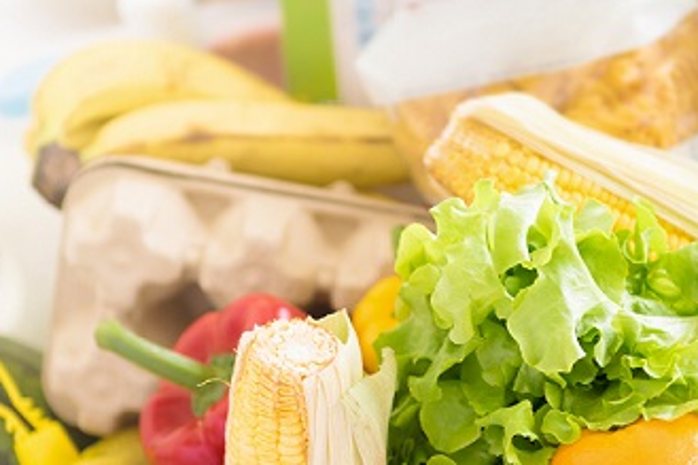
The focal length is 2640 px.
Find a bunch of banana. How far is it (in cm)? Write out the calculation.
Location: (202, 115)
Opposite edges: (37, 90), (402, 158)
Size in pixels = √((402 − 37)² + (158 − 90)²) = 371 px
Physical size ≈ 16.9 cm
Distance = focal length × physical size ÷ size in pixels = 2640 × 16.9 ÷ 371 = 120.3 cm
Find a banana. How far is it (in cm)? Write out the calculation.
Location: (262, 139)
Opposite edges: (100, 130), (402, 156)
Size in pixels = √((402 − 100)² + (156 − 130)²) = 303 px
Physical size ≈ 13.6 cm
Distance = focal length × physical size ÷ size in pixels = 2640 × 13.6 ÷ 303 = 118.5 cm
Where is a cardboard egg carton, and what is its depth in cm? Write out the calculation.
Location: (192, 264)
Opposite edges: (56, 315), (421, 209)
Size in pixels = √((421 − 56)² + (315 − 209)²) = 380 px
Physical size ≈ 16.6 cm
Distance = focal length × physical size ÷ size in pixels = 2640 × 16.6 ÷ 380 = 115.3 cm
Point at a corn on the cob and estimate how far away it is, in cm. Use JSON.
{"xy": [637, 175], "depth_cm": 107.9}
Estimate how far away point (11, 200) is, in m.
1.272
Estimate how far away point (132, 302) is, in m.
1.163
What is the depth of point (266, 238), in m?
1.139
